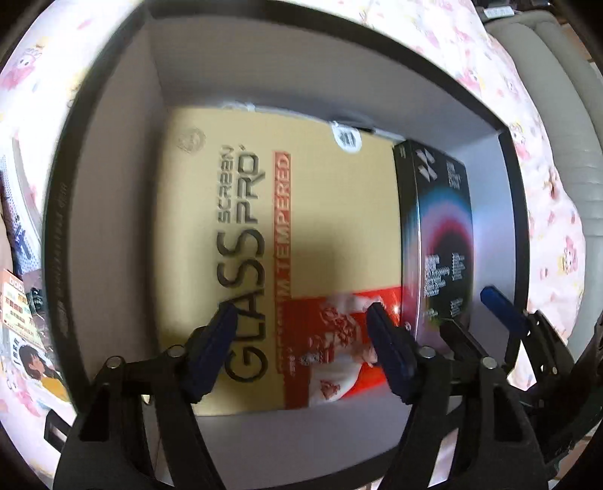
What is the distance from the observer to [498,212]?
183 mm

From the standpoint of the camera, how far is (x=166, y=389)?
0.052 meters

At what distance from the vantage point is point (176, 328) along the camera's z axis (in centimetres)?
14.2

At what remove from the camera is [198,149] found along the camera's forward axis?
0.485 ft

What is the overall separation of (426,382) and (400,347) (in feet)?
0.063

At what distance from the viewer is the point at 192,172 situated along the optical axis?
14.7cm

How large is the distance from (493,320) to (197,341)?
294 mm

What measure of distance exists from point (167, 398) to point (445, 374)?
0.087 m

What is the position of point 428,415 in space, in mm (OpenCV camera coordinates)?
(36, 48, 45)

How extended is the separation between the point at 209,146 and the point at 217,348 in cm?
13.8

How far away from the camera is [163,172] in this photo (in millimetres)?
141

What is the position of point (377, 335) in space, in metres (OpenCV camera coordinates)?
(0.034, 0.038, 0.091)

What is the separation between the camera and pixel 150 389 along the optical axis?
0.177 ft

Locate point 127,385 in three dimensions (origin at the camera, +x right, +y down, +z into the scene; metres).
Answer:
(-0.061, 0.049, 0.054)

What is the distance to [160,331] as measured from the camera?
0.140 metres

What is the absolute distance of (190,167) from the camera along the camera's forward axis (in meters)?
0.147

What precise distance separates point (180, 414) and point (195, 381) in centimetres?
1.5

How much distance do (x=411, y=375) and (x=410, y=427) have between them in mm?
21
